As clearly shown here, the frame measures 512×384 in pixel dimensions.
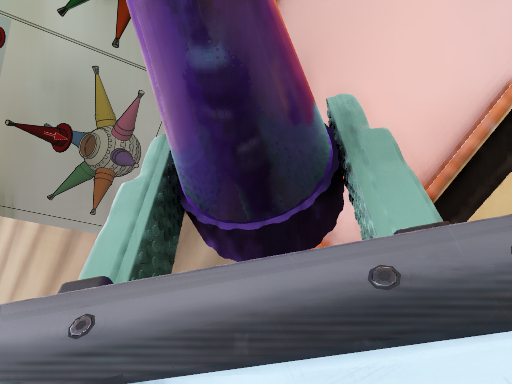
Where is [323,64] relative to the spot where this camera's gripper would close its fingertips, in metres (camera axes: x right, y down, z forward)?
(0.038, -0.050, 0.066)

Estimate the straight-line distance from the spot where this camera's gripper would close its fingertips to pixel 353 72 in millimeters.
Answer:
87

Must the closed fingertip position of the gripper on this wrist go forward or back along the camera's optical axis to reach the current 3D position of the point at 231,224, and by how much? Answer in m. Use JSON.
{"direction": "back", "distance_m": 0.032}

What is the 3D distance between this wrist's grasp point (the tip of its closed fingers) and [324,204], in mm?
44

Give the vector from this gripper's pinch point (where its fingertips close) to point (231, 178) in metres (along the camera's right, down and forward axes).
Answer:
(-0.006, 0.018, -0.044)

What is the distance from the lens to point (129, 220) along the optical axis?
109 millimetres

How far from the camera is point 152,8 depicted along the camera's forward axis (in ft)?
0.27

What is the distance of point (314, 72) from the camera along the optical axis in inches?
8.68

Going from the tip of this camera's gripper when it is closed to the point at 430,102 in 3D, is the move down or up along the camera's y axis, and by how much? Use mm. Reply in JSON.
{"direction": "up", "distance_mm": 21}

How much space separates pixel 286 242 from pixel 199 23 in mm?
70

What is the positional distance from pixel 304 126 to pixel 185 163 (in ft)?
0.12

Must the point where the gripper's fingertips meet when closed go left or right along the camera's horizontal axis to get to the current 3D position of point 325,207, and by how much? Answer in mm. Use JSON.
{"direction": "right", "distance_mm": 23}

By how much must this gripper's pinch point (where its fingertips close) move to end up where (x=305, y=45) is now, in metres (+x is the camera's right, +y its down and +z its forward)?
(0.029, -0.063, 0.072)

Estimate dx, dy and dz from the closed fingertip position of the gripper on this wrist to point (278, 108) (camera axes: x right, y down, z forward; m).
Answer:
(0.006, 0.000, -0.052)

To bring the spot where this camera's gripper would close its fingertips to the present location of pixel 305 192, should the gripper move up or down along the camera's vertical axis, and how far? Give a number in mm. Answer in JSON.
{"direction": "down", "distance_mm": 21}

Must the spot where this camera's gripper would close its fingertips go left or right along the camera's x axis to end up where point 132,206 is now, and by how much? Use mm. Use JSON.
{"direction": "left", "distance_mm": 36}

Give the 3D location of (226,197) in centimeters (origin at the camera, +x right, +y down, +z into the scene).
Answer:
(-0.9, 0.2, 11.3)

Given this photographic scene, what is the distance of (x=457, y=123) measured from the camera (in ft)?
0.58

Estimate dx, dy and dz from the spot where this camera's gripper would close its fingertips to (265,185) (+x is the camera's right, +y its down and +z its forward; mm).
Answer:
(3, 19, -42)

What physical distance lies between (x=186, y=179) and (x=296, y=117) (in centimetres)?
3.8
